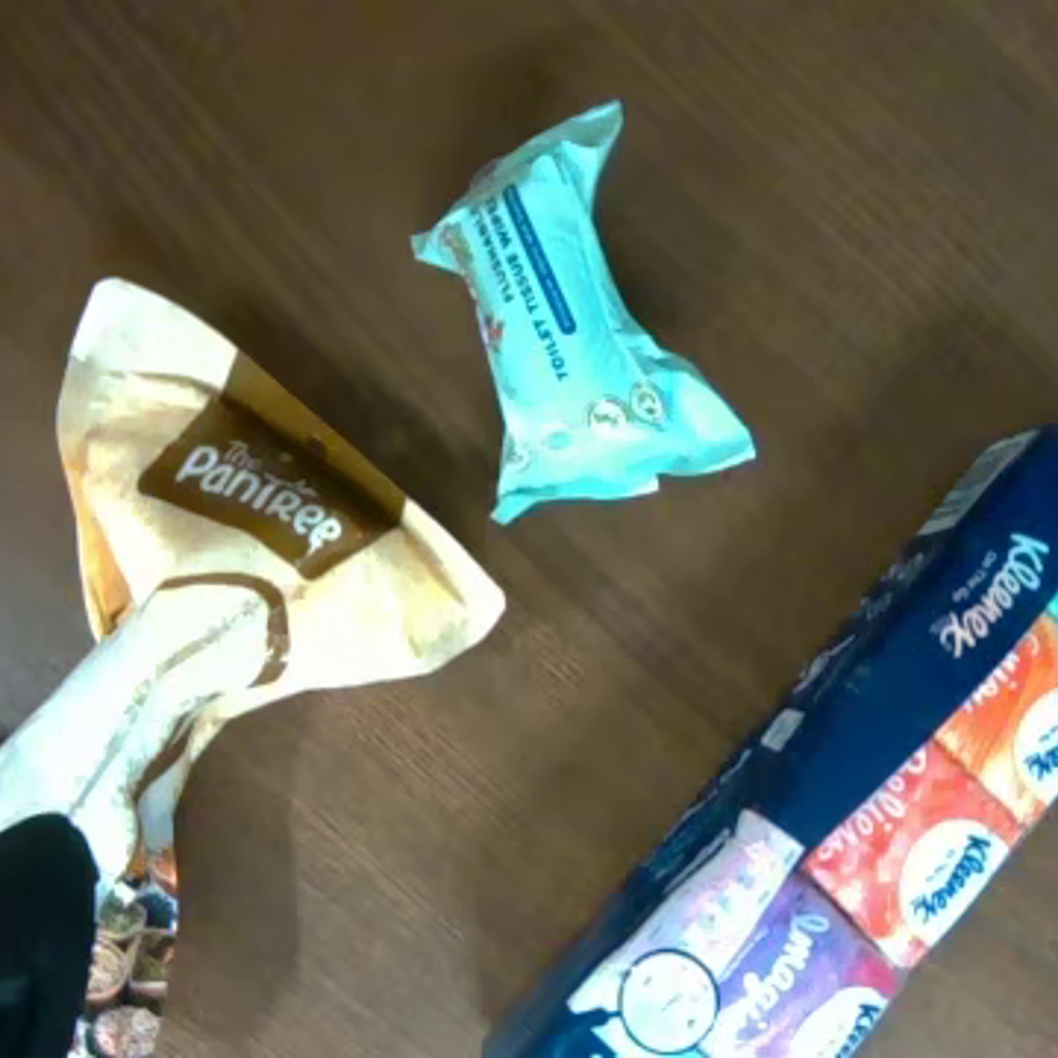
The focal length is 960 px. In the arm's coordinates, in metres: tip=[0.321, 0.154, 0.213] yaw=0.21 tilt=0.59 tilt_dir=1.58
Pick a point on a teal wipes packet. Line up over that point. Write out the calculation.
Teal wipes packet: at (615, 415)
Spot straight below the gripper: (532, 712)
Gap right in the image ≈ 0.021 m
Gap up in the image ≈ 0.090 m
Image right, in the arm's axes = (cos(yaw), sin(yaw)) = (cos(0.21), sin(0.21)) = (0.978, 0.208)
Image up, in the arm's axes = (-sin(yaw), cos(yaw)) = (-0.208, 0.978)
Move = gap right × image right + gap up × image up = 0.021 × (0.978, 0.208) + 0.090 × (-0.208, 0.978) = (0.002, 0.092) m
Target = tip + move = (0.321, 0.154) + (0.002, 0.092) = (0.323, 0.246) m
Distance to move = √(0.002² + 0.092²) = 0.092 m
Lined up already (within 0.02 m)? 0.092 ≥ 0.02, so no
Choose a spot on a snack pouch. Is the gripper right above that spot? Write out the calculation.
Snack pouch: at (283, 586)
Spot straight below the gripper: (532, 712)
Gap right in the image ≈ -0.073 m
Gap up in the image ≈ 0.037 m
Image right, in the arm's axes = (cos(yaw), sin(yaw)) = (cos(0.21), sin(0.21)) = (0.978, 0.208)
Image up, in the arm's axes = (-sin(yaw), cos(yaw)) = (-0.208, 0.978)
Move = gap right × image right + gap up × image up = -0.073 × (0.978, 0.208) + 0.037 × (-0.208, 0.978) = (-0.079, 0.021) m
Target = tip + move = (0.321, 0.154) + (-0.079, 0.021) = (0.242, 0.175) m
Distance to move = √((-0.079)² + 0.021²) = 0.082 m
Lined up (within 0.02 m)? 0.082 ≥ 0.02, so no
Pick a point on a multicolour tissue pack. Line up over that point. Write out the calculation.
Multicolour tissue pack: at (833, 853)
Spot straight below the gripper: (532, 712)
Gap right in the image ≈ 0.084 m
Gap up in the image ≈ -0.035 m
Image right, in the arm's axes = (cos(yaw), sin(yaw)) = (cos(0.21), sin(0.21)) = (0.978, 0.208)
Image up, in the arm's axes = (-sin(yaw), cos(yaw)) = (-0.208, 0.978)
Move = gap right × image right + gap up × image up = 0.084 × (0.978, 0.208) + (-0.035) × (-0.208, 0.978) = (0.089, -0.017) m
Target = tip + move = (0.321, 0.154) + (0.089, -0.017) = (0.410, 0.137) m
Distance to move = √(0.089² + (-0.017)²) = 0.091 m
Lined up already (within 0.02 m)? 0.091 ≥ 0.02, so no
